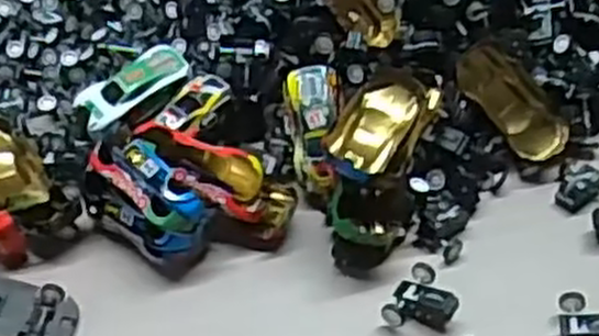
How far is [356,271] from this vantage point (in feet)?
1.29

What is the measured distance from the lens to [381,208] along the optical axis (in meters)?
0.40

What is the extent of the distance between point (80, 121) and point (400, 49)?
0.538 feet

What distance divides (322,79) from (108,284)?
14.0 cm

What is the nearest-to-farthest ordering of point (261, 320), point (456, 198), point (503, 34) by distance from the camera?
point (261, 320)
point (456, 198)
point (503, 34)

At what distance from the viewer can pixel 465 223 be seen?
414 millimetres

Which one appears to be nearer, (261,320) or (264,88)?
(261,320)

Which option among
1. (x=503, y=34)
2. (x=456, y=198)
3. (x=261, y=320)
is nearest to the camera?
(x=261, y=320)

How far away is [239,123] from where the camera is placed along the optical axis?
44.9 cm

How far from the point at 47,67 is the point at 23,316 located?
0.16m

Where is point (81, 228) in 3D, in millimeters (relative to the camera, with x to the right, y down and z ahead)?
(-101, 28, 403)

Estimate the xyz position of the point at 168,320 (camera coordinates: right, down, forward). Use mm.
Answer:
(-56, 65, 373)

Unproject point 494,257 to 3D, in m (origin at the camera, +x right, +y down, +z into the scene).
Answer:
(0.089, 0.041, 0.402)

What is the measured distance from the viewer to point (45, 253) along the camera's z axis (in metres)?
0.40

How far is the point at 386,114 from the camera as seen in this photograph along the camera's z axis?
41.6 centimetres

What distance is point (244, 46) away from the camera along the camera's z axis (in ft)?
1.47

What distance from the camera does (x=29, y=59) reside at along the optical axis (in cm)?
47.1

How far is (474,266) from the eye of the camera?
398 millimetres

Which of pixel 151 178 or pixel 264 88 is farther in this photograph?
pixel 264 88

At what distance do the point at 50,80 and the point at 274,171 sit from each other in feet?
0.45

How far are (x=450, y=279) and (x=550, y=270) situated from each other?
0.155ft

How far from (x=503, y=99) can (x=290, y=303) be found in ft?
0.52

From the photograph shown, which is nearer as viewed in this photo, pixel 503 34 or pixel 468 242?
pixel 468 242
